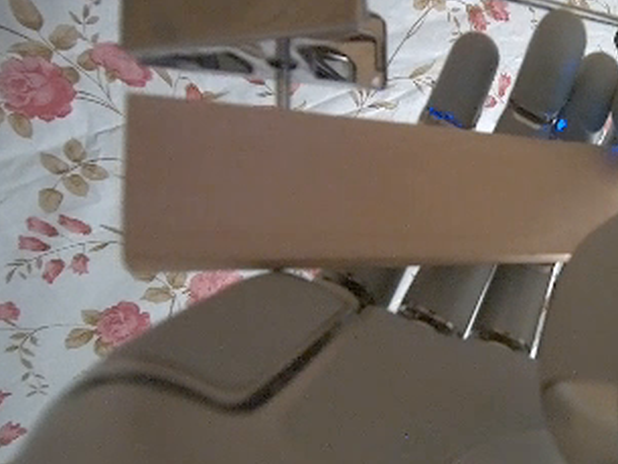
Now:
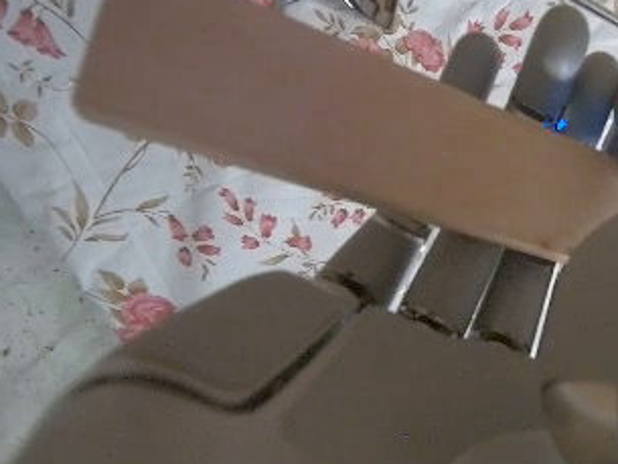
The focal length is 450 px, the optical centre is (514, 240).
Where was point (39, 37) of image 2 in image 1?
out of view
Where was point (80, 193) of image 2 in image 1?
out of view
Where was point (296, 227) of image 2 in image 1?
out of view
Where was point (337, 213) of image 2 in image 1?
[48, 266]
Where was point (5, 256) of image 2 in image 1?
out of view
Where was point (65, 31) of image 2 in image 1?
out of view
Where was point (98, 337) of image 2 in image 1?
out of view
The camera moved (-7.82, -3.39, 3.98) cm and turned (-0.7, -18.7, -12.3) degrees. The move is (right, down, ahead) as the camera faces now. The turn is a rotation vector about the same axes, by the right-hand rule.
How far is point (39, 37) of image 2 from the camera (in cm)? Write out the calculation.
In image 1: out of view, so can't triangulate
Estimated depth ≈ 39.8 cm
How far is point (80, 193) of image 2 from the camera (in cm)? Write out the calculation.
In image 1: out of view, so can't triangulate
Estimated depth ≈ 45.7 cm
